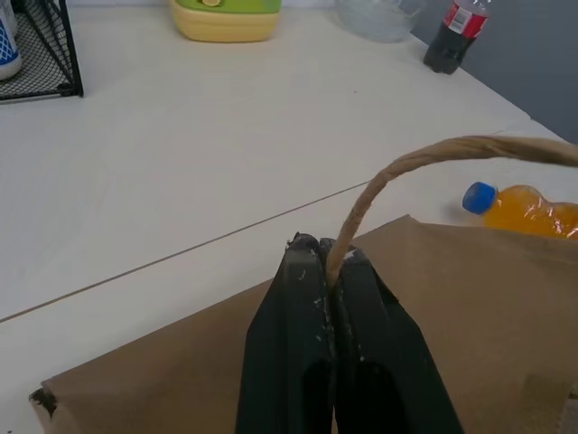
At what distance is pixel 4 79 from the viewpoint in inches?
12.97

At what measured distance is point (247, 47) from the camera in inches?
19.62

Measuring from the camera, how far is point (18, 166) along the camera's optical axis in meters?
0.277

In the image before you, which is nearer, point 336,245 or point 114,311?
point 336,245

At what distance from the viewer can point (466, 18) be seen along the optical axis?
53.7 cm

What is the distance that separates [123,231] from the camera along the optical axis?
0.263m

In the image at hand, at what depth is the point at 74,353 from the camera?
0.671ft

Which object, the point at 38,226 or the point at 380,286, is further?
the point at 38,226

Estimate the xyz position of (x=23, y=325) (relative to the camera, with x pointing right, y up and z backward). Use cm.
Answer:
(-15.7, -6.3, -20.7)

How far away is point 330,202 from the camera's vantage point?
0.334m

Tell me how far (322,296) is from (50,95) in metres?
0.382

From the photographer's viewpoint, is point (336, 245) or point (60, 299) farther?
point (60, 299)

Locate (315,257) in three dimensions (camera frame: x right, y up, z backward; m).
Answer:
(0.006, -0.009, -0.079)

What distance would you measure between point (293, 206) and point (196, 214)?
85mm

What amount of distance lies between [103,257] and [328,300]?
0.225 meters

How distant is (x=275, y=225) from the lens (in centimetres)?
30.1

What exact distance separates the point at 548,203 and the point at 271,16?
0.406 metres

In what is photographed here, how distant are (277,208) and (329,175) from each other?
0.076 m

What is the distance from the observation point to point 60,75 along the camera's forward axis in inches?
14.10

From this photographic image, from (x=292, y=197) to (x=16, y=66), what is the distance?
0.939ft

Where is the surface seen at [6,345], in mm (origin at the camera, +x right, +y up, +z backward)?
(-160, -73, -198)
